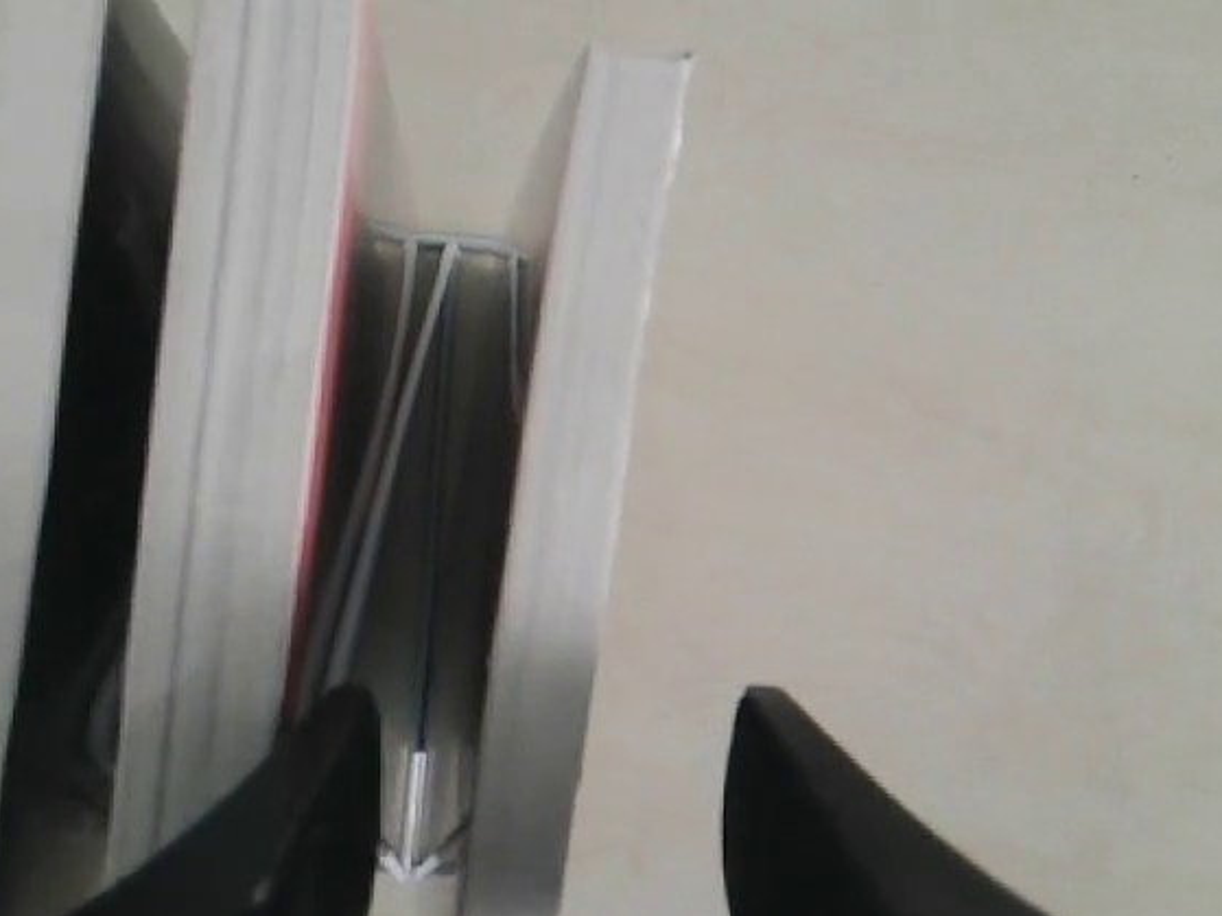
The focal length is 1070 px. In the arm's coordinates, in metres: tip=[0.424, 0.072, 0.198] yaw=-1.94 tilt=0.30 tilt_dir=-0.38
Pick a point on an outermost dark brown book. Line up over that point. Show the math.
Outermost dark brown book: at (576, 438)
Where the gripper would land: (562, 764)
Offset right in the picture: about 0.001 m
Offset up in the picture: about 0.037 m
Picture right, in the arm's axes = (cos(yaw), sin(yaw)) = (cos(-1.94), sin(-1.94)) = (-0.361, -0.933)
Picture up, in the arm's axes = (-sin(yaw), cos(yaw)) = (0.933, -0.361)
Move = offset right * picture right + offset up * picture up = 0.001 * (-0.361, -0.933) + 0.037 * (0.933, -0.361) = (0.034, -0.014) m
New position = tip + move = (0.424, 0.072) + (0.034, -0.014) = (0.458, 0.058) m
Distance to move = sqrt(0.034^2 + (-0.014)^2) = 0.037 m
Lined up before the move (within 0.02 m)? 0.037 >= 0.02, so no
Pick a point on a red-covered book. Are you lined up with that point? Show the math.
Red-covered book: at (267, 329)
Where the gripper would land: (562, 764)
Offset right in the picture: about -0.032 m
Offset up in the picture: about 0.048 m
Picture right, in the arm's axes = (cos(yaw), sin(yaw)) = (cos(-1.94), sin(-1.94)) = (-0.361, -0.933)
Picture up, in the arm's axes = (-sin(yaw), cos(yaw)) = (0.933, -0.361)
Move = offset right * picture right + offset up * picture up = -0.032 * (-0.361, -0.933) + 0.048 * (0.933, -0.361) = (0.056, 0.013) m
New position = tip + move = (0.424, 0.072) + (0.056, 0.013) = (0.480, 0.085) m
Distance to move = sqrt(0.056^2 + 0.013^2) = 0.057 m
Lined up (within 0.02 m)? 0.057 >= 0.02, so no
